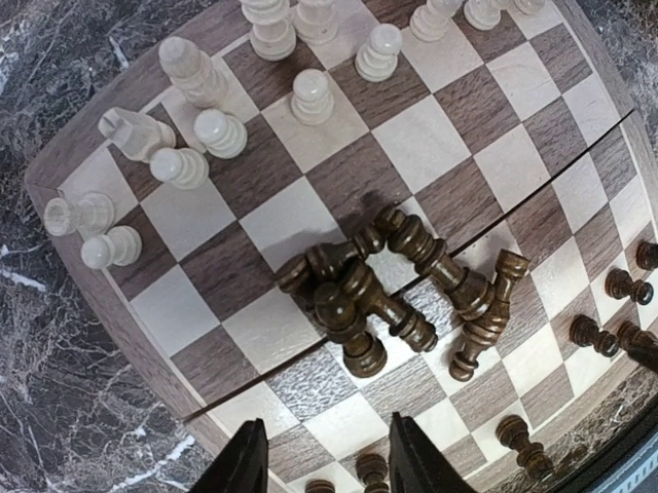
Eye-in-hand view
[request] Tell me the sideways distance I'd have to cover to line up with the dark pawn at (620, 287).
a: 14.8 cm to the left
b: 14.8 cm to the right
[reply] b
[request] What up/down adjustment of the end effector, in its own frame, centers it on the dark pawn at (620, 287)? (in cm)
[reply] 1.6 cm up
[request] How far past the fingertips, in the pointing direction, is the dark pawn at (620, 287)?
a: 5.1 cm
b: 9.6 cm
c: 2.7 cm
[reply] a
